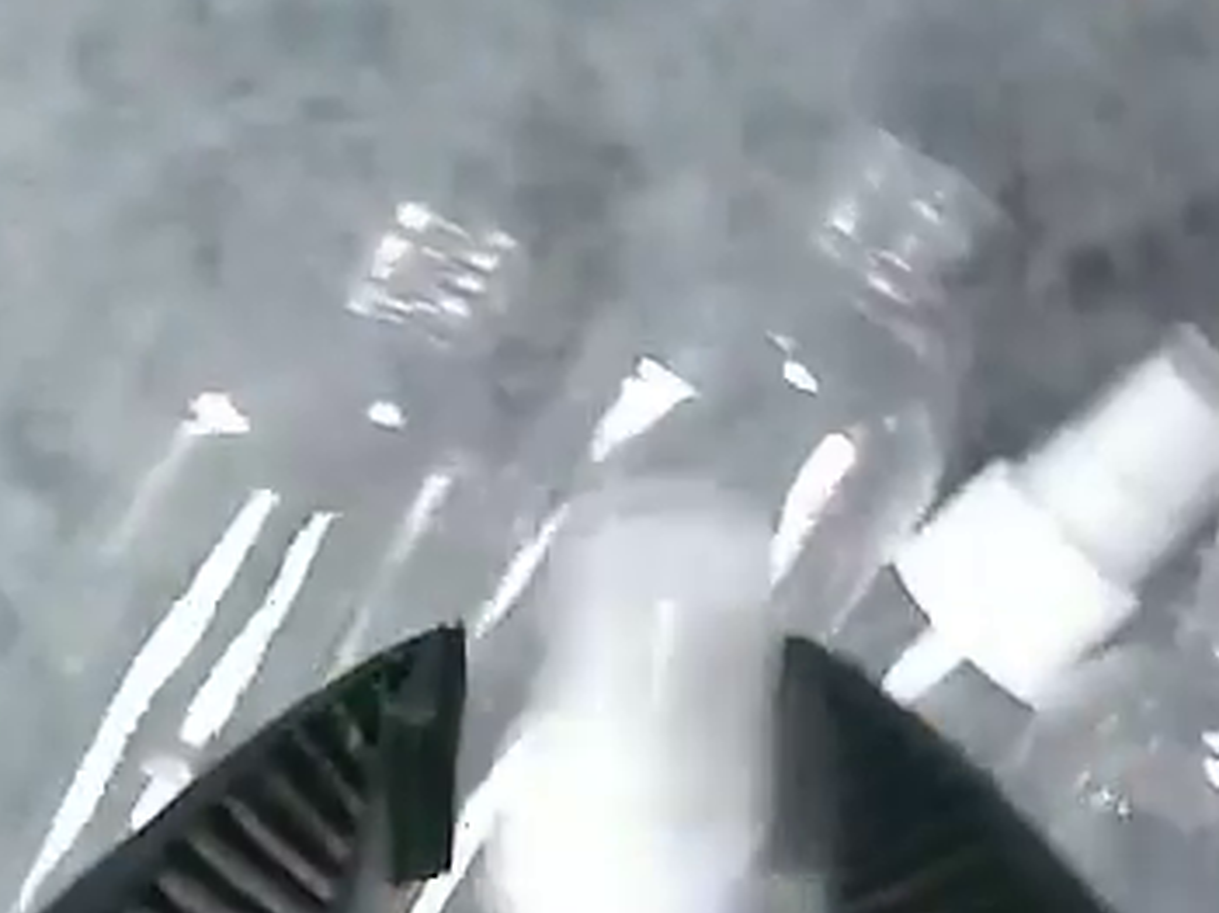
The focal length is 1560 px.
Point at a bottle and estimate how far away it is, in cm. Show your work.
Location: (1015, 581)
Opposite edges: (992, 465), (1137, 595)
Size in the image = √((1137 − 992)² + (595 − 465)²) = 195 px
Actual size ≈ 2.3 cm
Depth = focal length × actual size / size in the image = 1560 × 2.3 / 195 = 18.4 cm
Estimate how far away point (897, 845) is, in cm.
10.7
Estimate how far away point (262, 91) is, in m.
0.225
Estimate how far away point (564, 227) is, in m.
0.211
